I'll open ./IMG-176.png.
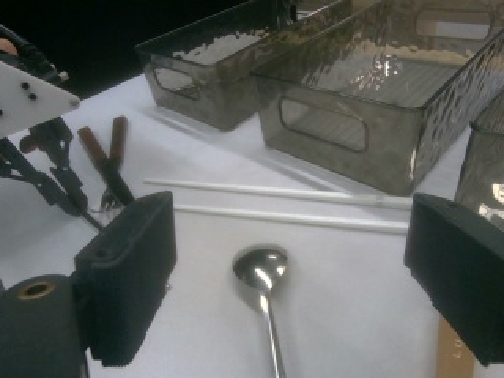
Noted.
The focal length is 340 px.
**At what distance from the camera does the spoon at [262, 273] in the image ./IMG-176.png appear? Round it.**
Approx. 22 centimetres

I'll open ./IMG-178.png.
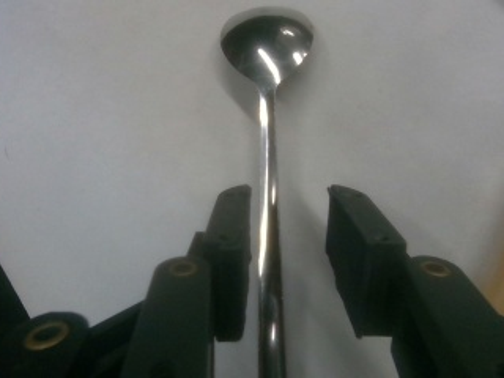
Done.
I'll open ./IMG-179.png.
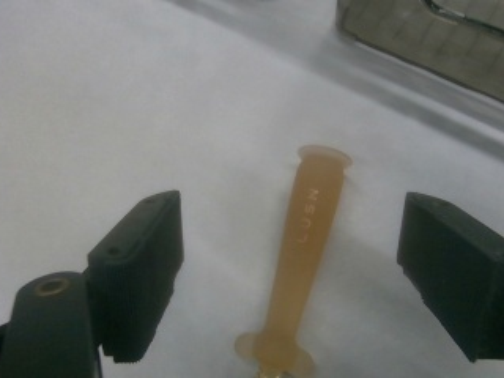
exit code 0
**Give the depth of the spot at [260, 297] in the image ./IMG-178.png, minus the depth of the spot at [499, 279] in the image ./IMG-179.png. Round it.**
5 centimetres

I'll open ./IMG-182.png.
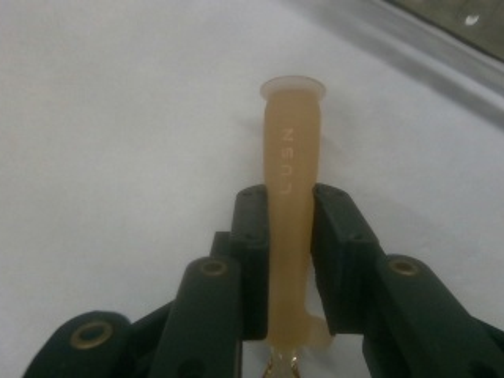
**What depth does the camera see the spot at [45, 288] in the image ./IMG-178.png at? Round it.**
Approx. 13 centimetres

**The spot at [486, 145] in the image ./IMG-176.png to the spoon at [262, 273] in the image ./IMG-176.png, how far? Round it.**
Approx. 15 centimetres

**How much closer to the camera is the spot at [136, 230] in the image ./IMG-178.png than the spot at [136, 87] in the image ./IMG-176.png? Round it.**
40 centimetres

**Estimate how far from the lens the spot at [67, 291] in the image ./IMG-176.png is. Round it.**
Approx. 6 centimetres

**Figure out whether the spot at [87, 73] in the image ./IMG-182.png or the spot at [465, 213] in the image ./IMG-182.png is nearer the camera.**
The spot at [465, 213] in the image ./IMG-182.png

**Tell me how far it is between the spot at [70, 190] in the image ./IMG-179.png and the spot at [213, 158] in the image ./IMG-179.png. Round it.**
Approx. 7 centimetres

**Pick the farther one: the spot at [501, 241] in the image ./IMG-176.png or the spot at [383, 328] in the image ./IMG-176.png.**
The spot at [383, 328] in the image ./IMG-176.png

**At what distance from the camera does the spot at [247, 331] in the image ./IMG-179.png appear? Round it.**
Approx. 13 centimetres

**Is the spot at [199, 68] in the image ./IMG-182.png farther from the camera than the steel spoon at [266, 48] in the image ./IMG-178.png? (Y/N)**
Y

